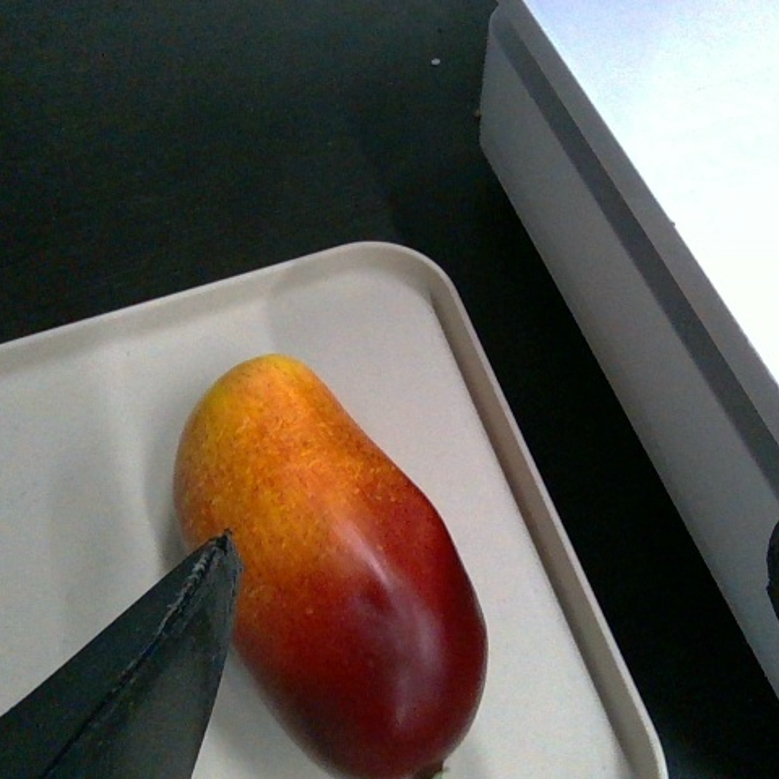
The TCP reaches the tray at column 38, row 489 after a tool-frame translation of 14.1 centimetres left, 6.3 centimetres down and 9.6 centimetres forward.
